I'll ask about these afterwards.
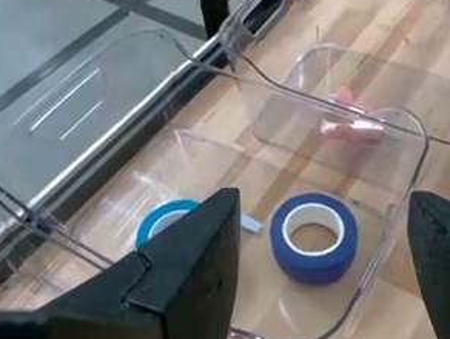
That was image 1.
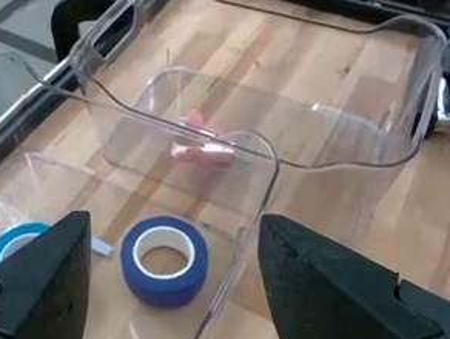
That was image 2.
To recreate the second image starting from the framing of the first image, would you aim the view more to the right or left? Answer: Right.
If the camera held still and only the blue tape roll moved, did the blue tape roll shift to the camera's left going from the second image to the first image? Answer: No.
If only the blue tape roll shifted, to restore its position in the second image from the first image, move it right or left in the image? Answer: Left.
